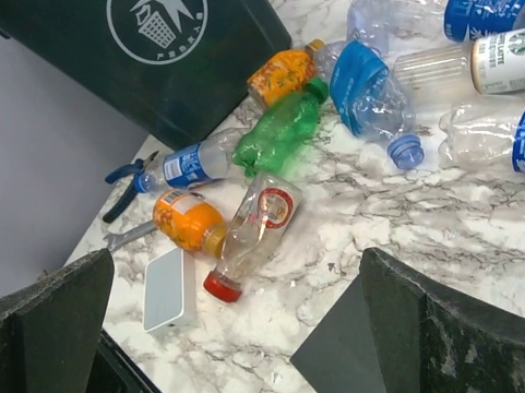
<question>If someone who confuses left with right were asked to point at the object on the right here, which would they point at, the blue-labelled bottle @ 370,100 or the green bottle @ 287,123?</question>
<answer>the green bottle</answer>
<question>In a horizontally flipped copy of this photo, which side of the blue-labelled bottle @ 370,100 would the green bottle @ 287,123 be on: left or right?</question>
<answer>right</answer>
